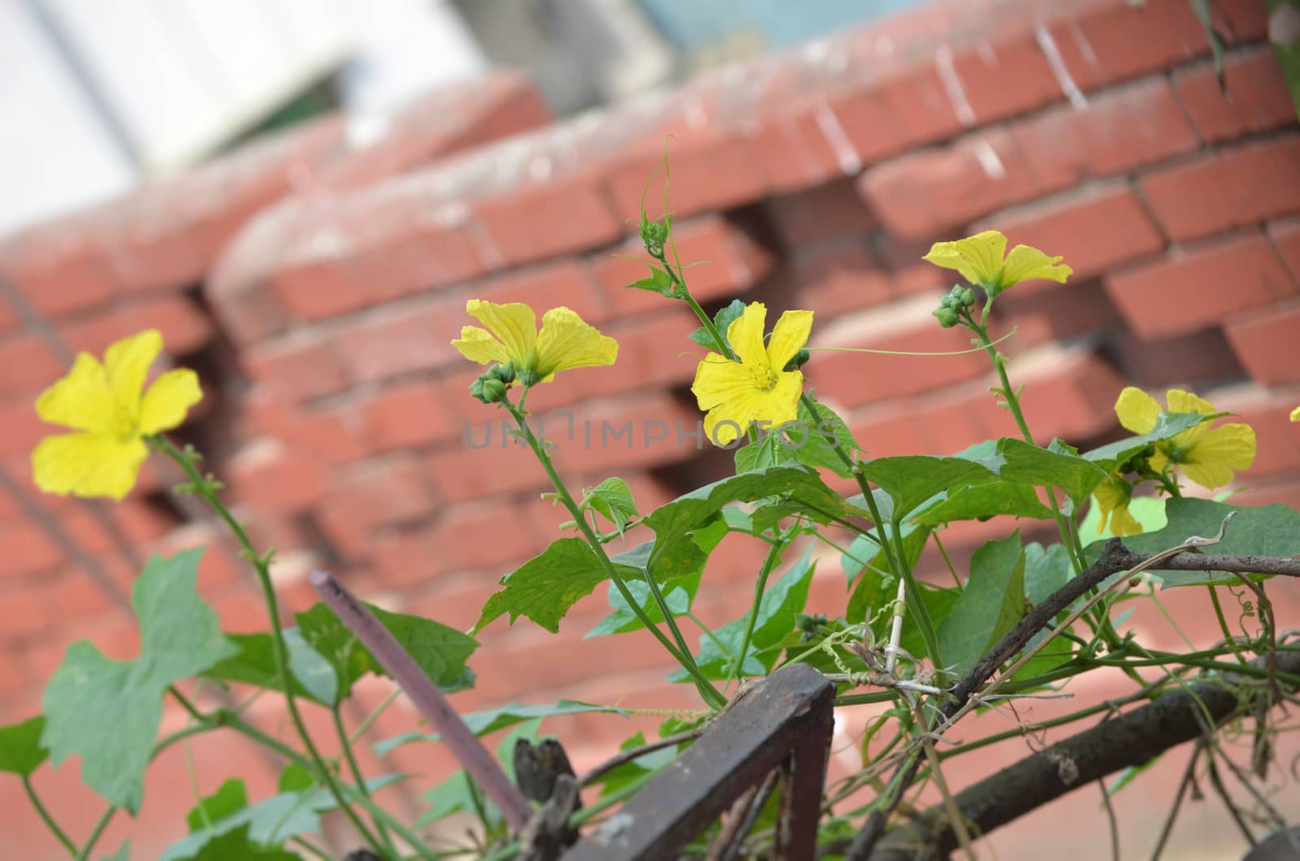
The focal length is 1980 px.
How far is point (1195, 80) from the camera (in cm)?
122.0
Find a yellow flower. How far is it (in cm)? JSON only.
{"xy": [108, 417], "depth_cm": 81.0}
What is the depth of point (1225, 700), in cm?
77.5
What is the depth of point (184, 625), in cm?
83.2
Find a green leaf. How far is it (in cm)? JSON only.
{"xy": [133, 688], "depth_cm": 82.4}
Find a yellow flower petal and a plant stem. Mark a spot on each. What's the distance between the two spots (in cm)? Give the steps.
Yellow flower petal: pixel (88, 465), depth ≈ 80.6 cm
Plant stem: pixel (613, 571), depth ≈ 67.1 cm
Offset across the image ≈ 21.9 cm
Depth offset = 80.6 - 67.1 = 13.5 cm
Straight-line distance = √(offset across the image² + depth offset²) = √(21.9² + 13.5²) = 25.7 cm
